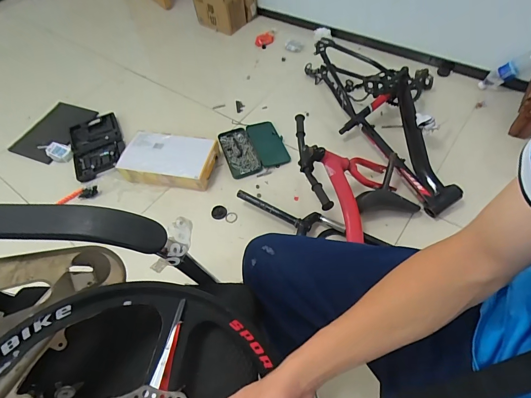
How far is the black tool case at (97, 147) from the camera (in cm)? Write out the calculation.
Edges: (77, 124), (94, 178)
Physical size ≈ 24.6 cm
Size in the image = √((94 - 77)² + (178 - 124)²) = 57 px
Focal length ≈ 320 px
Distance from the camera = focal length × physical size / size in the image = 320 × 24.6 / 57 = 138.1 cm
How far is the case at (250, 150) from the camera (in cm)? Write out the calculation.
Edges: (224, 157), (282, 138)
Physical size ≈ 25.1 cm
Size in the image = √((282 - 224)² + (157 - 138)²) = 61 px
Distance from the camera = focal length × physical size / size in the image = 320 × 25.1 / 61 = 131.7 cm
